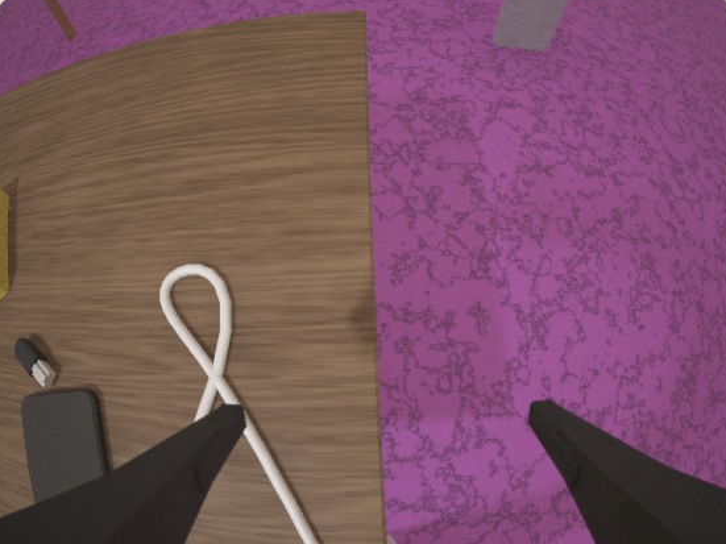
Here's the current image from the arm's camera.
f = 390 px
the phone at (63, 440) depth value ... 16.9 centimetres
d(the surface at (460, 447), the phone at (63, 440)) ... 102.6 centimetres
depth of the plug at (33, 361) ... 18.0 centimetres
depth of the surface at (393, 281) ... 116.8 centimetres
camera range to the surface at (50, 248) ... 22.0 centimetres
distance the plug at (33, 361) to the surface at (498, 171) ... 138.3 centimetres
